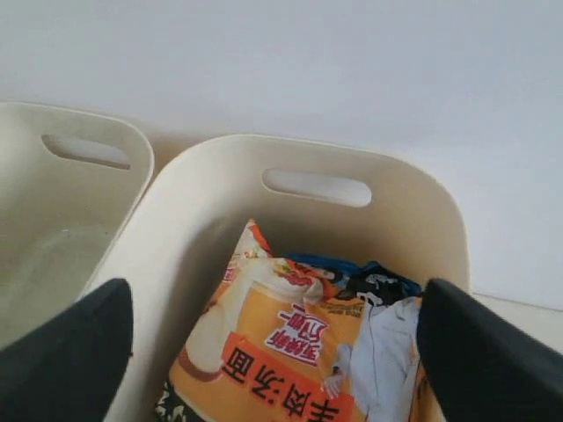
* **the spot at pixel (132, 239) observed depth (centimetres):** 24
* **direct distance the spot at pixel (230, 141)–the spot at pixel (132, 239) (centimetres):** 9
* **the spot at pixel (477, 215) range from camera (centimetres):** 28
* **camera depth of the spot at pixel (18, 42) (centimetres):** 28
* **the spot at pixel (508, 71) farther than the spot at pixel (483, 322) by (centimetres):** 10
